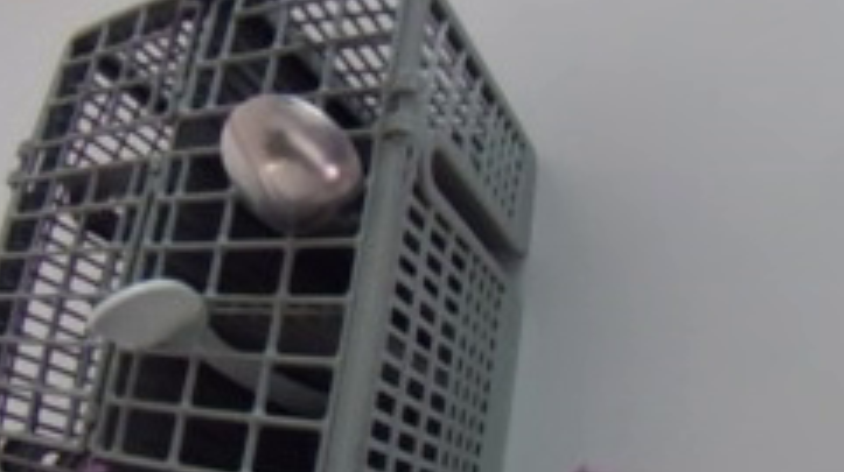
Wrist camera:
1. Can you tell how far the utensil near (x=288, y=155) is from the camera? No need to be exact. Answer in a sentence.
I'd say 176 millimetres.
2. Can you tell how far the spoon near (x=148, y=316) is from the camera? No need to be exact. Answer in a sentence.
I'd say 186 millimetres.
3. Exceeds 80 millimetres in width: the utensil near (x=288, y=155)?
no
